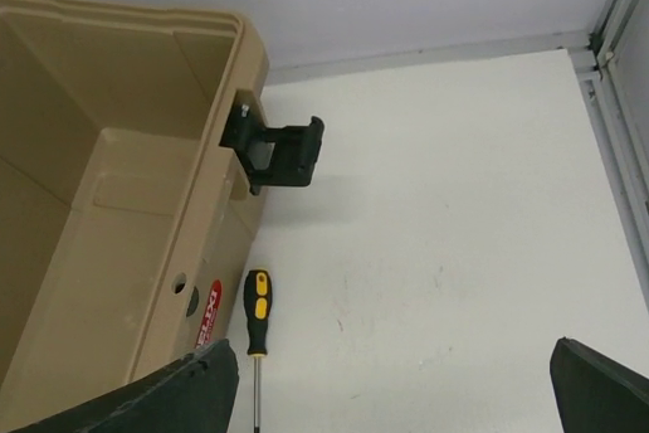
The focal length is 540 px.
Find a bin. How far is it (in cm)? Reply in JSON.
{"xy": [180, 266], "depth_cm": 35.2}
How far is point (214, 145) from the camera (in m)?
0.383
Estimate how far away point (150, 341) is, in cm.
33.7
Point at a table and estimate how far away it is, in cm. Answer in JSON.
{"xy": [457, 228], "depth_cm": 54.5}
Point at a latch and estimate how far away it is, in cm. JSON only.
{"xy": [274, 152], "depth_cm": 42.6}
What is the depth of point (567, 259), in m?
0.533
